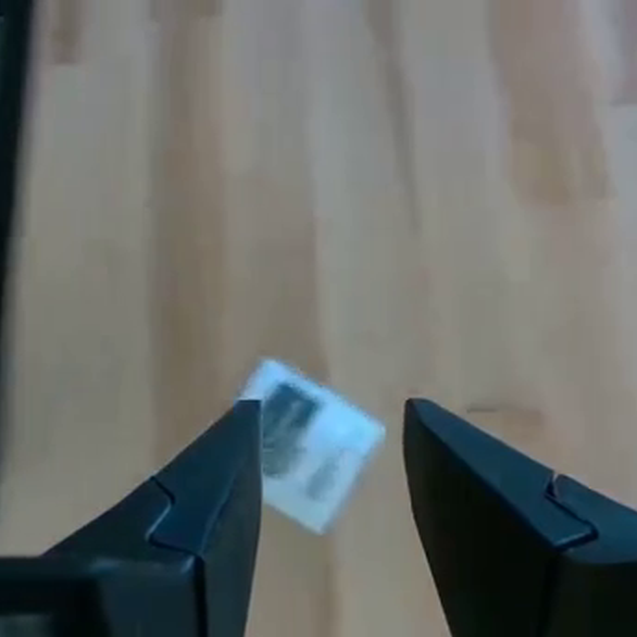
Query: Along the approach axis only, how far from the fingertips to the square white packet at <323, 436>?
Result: 120 millimetres.
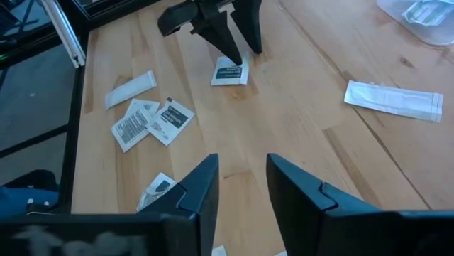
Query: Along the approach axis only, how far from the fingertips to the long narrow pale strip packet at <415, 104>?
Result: 141 millimetres.
